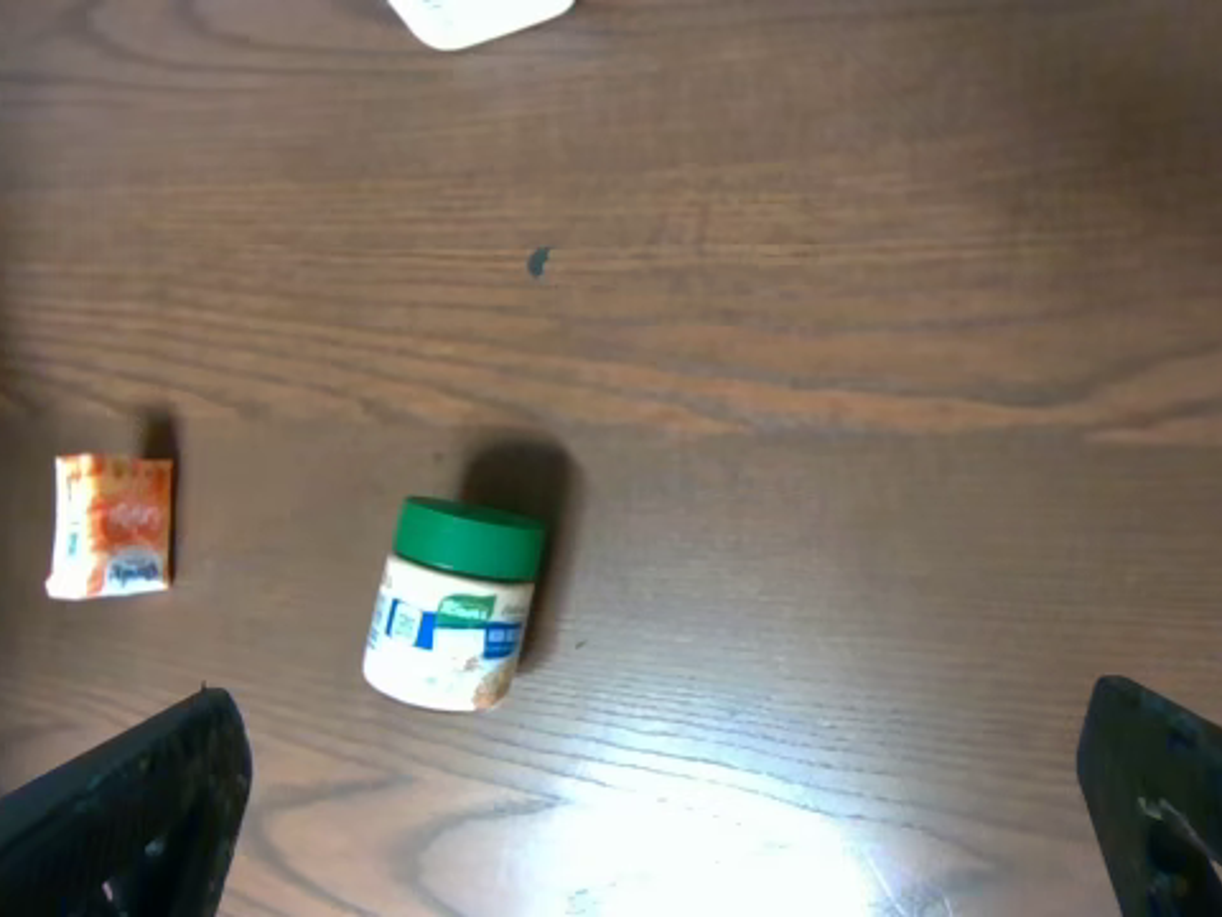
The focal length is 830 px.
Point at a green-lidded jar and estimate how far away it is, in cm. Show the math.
Location: (467, 556)
Opposite edges: (428, 706), (476, 508)
Size in the image = √((476 − 428)² + (706 − 508)²) = 204 px
Actual size ≈ 8.7 cm
Distance from the camera = focal length × actual size / size in the image = 830 × 8.7 / 204 = 35.4 cm
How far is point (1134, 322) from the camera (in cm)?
34.1
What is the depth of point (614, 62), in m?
0.415
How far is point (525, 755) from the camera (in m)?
0.402
